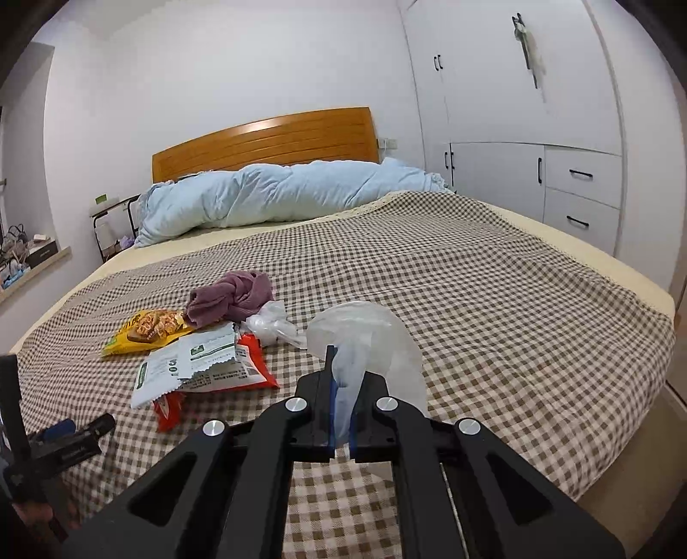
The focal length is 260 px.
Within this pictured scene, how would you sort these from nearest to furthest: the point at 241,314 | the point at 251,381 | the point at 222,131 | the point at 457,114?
the point at 251,381
the point at 241,314
the point at 457,114
the point at 222,131

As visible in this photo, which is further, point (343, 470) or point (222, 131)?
point (222, 131)

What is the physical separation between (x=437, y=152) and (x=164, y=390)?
2.129 metres

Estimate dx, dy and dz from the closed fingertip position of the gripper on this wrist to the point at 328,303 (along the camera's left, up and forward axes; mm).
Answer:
(19, 11, 236)

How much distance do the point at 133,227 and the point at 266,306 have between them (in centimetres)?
180.1

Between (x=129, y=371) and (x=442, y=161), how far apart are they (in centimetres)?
208.6

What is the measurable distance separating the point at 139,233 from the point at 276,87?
1.436 m

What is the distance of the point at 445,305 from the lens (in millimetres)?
324

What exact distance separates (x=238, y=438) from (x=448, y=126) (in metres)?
2.010

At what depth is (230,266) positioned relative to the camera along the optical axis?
554mm

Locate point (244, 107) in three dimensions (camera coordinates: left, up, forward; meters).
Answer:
(0.743, 1.352, 1.585)

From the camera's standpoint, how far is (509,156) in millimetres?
1061

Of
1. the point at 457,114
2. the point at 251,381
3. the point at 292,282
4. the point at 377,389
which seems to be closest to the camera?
the point at 377,389

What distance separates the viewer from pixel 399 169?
89.5cm

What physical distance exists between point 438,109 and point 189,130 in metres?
1.897

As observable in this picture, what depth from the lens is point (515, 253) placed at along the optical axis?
0.416 m

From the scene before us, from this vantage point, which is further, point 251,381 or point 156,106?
point 156,106

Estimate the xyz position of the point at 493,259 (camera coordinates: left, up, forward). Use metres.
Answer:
(-0.266, 0.045, 0.408)

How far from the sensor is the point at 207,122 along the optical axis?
1568 mm

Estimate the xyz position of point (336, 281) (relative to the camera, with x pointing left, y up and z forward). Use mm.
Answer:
(8, 6, 415)

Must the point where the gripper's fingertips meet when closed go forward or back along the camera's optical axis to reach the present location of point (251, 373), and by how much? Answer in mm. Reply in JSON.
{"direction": "forward", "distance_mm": 85}

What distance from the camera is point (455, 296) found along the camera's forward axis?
0.339 m

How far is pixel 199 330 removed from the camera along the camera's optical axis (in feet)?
0.890

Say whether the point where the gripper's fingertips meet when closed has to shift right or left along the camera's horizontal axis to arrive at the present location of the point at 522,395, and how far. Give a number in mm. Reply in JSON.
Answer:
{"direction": "right", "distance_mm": 155}

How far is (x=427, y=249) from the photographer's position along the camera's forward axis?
48.1cm

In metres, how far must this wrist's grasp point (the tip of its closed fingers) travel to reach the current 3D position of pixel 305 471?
0.099

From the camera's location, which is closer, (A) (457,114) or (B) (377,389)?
(B) (377,389)
